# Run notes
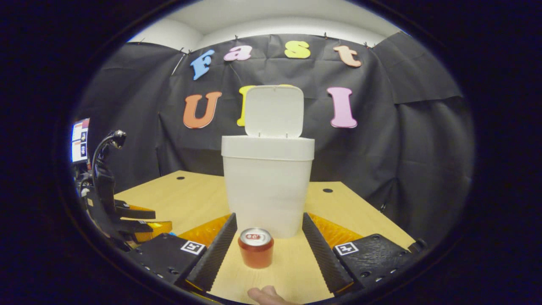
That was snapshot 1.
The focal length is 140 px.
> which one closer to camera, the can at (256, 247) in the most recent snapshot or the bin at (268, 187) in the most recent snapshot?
The can.
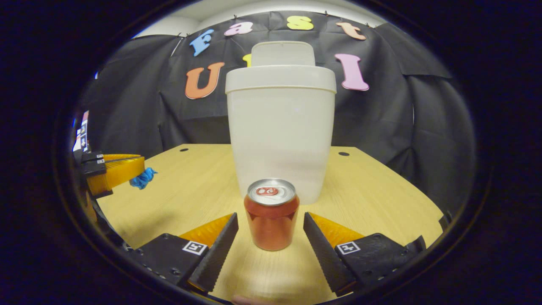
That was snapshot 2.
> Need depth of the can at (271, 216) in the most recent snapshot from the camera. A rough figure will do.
5 inches.
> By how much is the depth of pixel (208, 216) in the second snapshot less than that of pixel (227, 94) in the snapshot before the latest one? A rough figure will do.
22 inches.
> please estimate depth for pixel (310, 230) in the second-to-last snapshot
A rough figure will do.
5 inches.
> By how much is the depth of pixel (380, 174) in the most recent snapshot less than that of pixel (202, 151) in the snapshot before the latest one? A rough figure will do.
18 inches.
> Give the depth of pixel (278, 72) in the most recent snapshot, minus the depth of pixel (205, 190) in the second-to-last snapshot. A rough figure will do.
-17 inches.
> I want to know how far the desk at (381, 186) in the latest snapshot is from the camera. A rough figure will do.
11 inches.
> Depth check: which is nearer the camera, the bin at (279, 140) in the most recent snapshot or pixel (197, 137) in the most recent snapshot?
The bin at (279, 140) in the most recent snapshot.
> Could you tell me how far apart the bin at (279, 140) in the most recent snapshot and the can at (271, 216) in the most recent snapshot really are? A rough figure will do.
6 inches.
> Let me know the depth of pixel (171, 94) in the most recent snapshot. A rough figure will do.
28 inches.
